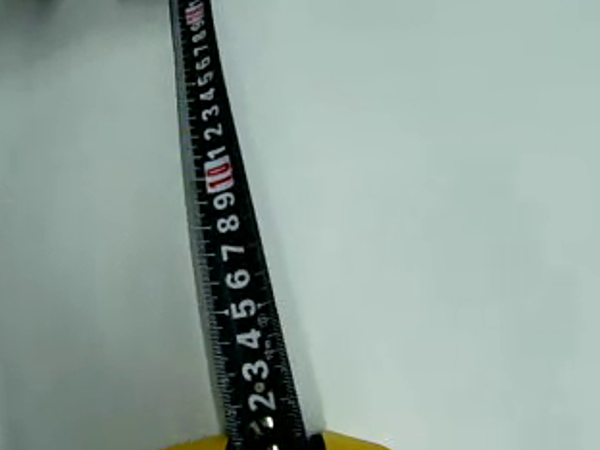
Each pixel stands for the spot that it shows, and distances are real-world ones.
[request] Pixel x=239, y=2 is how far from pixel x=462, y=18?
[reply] 0.124 m.
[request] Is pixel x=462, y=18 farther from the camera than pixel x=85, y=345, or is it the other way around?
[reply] Pixel x=462, y=18.
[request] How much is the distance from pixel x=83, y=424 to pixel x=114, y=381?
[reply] 0.021 m.
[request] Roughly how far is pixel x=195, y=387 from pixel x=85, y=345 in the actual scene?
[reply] 0.045 m.
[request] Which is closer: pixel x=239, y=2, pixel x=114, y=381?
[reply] Pixel x=114, y=381.
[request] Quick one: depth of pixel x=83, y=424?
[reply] 0.119 m.
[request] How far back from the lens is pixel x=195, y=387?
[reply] 0.127 m.
